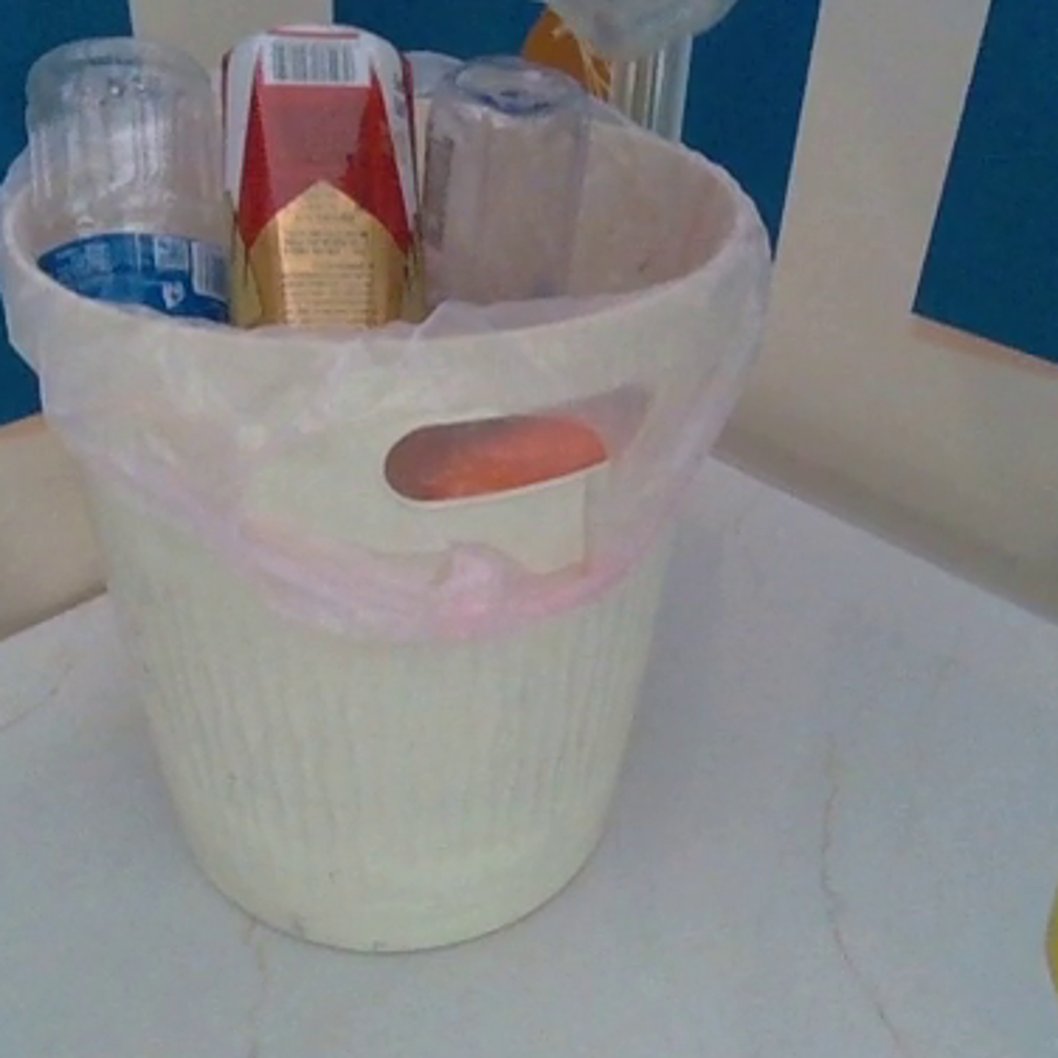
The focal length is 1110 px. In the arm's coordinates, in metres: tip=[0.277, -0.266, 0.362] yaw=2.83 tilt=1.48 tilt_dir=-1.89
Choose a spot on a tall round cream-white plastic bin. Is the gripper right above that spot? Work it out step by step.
Tall round cream-white plastic bin: at (389, 685)
Going straight down, the gripper lands: below the picture
Offset right in the picture ≈ -0.032 m
Offset up in the picture ≈ 0.226 m
Picture right, in the arm's axes = (cos(yaw), sin(yaw)) = (cos(2.83), sin(2.83)) = (-0.952, 0.307)
Picture up, in the arm's axes = (-sin(yaw), cos(yaw)) = (-0.307, -0.952)
Move = offset right × picture right + offset up × picture up = -0.032 × (-0.952, 0.307) + 0.226 × (-0.307, -0.952) = (-0.039, -0.225) m
Goal = tip + move = (0.277, -0.266) + (-0.039, -0.225) = (0.238, -0.491) m
Length of the move = √((-0.039)² + (-0.225)²) = 0.228 m
Lined up (within 0.02 m)? 0.228 ≥ 0.02, so no
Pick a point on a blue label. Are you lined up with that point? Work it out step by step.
Blue label: at (178, 277)
Going straight down, the gripper lands: below the picture
Offset right in the picture ≈ -0.105 m
Offset up in the picture ≈ 0.292 m
Picture right, in the arm's axes = (cos(yaw), sin(yaw)) = (cos(2.83), sin(2.83)) = (-0.952, 0.307)
Picture up, in the arm's axes = (-sin(yaw), cos(yaw)) = (-0.307, -0.952)
Move = offset right × picture right + offset up × picture up = -0.105 × (-0.952, 0.307) + 0.292 × (-0.307, -0.952) = (0.010, -0.310) m
Goal = tip + move = (0.277, -0.266) + (0.010, -0.310) = (0.287, -0.576) m
Length of the move = √(0.010² + (-0.310)²) = 0.310 m
Lined up (within 0.02 m)? 0.310 ≥ 0.02, so no
